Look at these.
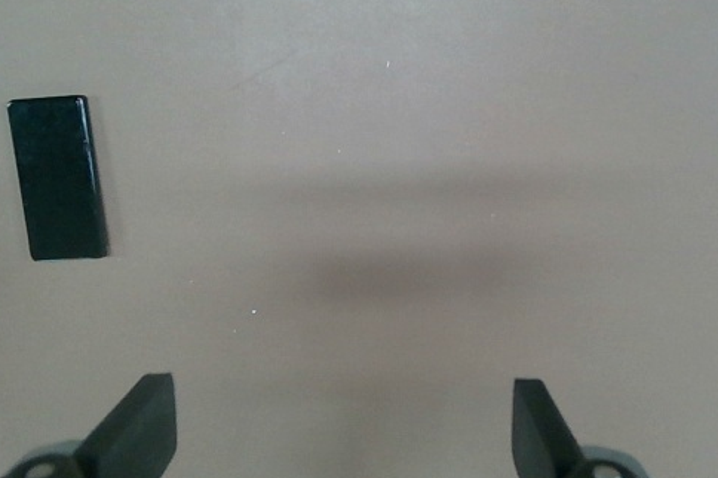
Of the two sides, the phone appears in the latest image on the left.
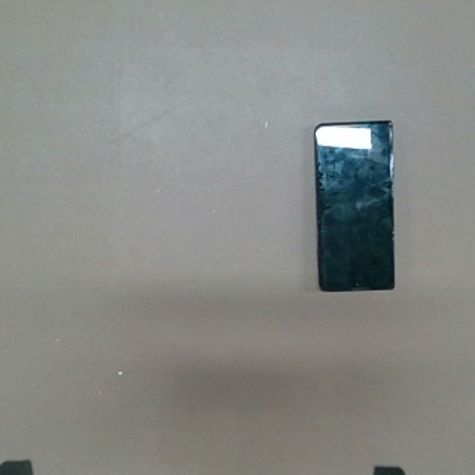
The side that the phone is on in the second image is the right.
